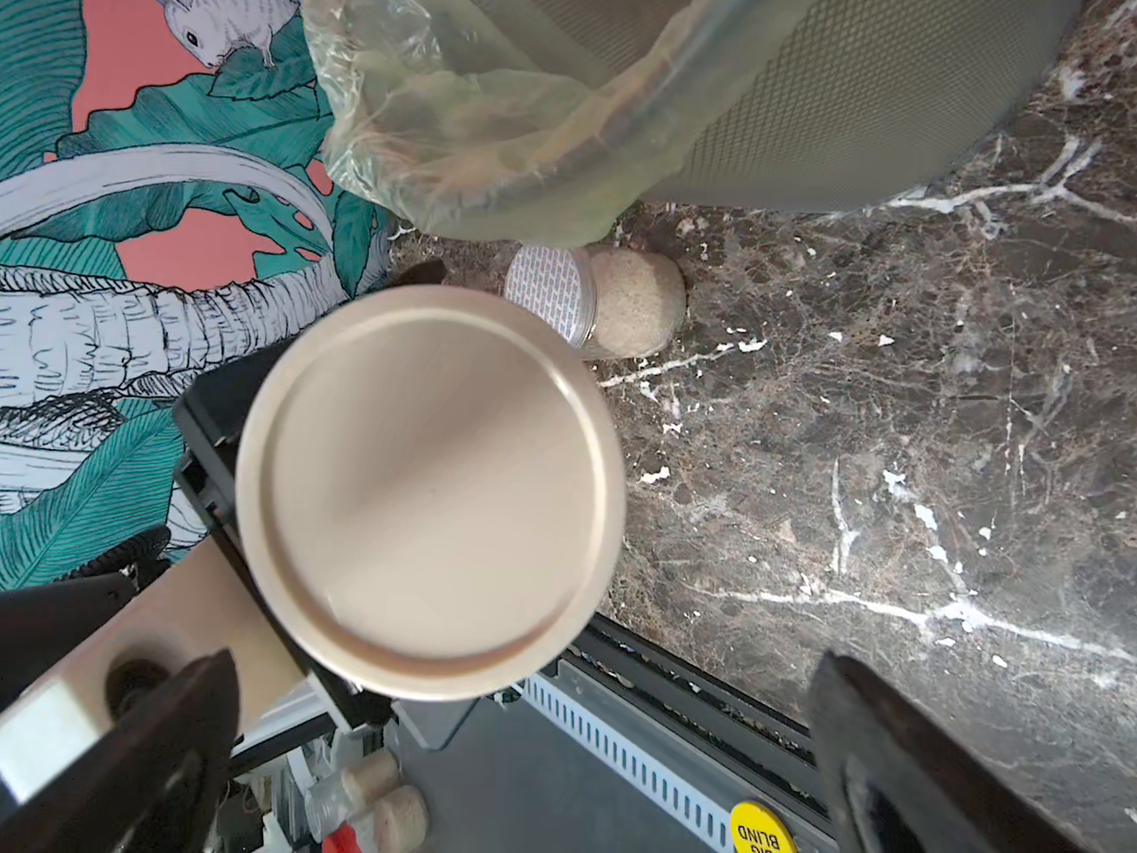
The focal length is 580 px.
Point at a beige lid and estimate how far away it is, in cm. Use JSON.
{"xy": [430, 461], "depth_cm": 12.2}
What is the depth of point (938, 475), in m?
0.34
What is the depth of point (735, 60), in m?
0.13
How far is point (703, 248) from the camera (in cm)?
44.7
